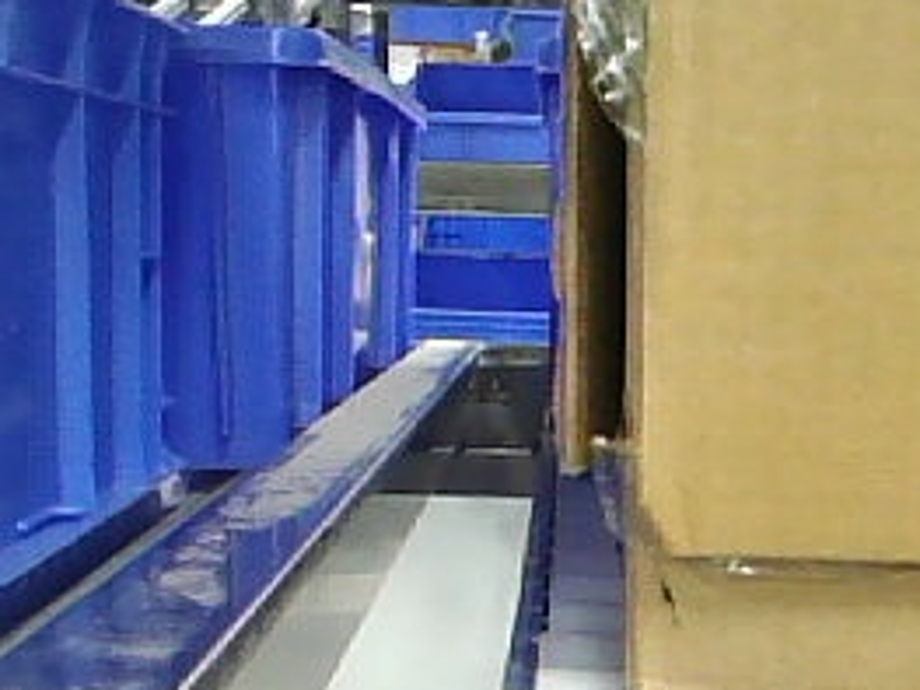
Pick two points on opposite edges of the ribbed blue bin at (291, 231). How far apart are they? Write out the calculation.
Real size: about 16.0 cm
Edge pixels: (288, 441), (294, 31)
Size in the image = sqrt((294 - 288)^2 + (441 - 31)^2) = 410 px
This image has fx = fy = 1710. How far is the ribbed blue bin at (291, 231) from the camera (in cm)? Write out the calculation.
Distance from the camera = focal length * real size / size in the image = 1710 * 16.0 / 410 = 66.7 cm
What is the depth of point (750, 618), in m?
0.367
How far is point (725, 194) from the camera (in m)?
0.344
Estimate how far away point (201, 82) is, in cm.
63.9
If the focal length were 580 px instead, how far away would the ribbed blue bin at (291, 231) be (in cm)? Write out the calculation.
Distance from the camera = focal length * real size / size in the image = 580 * 16.0 / 410 = 22.6 cm
